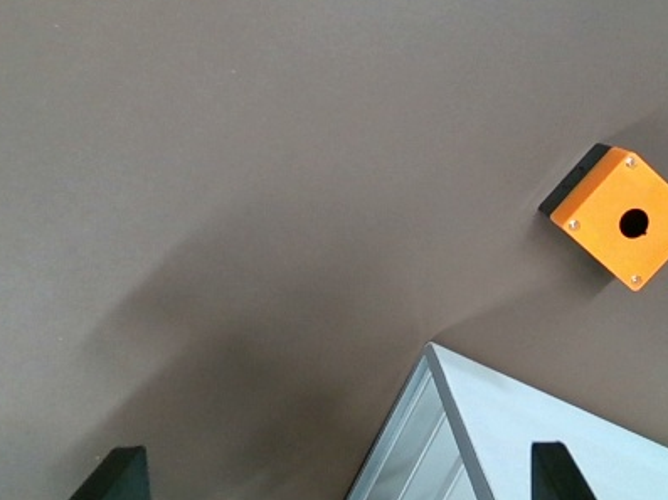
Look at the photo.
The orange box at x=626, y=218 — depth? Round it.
45 cm
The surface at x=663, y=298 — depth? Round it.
53 cm
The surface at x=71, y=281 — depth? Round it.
53 cm
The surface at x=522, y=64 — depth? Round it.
48 cm
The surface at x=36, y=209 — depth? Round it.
52 cm
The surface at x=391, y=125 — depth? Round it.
49 cm
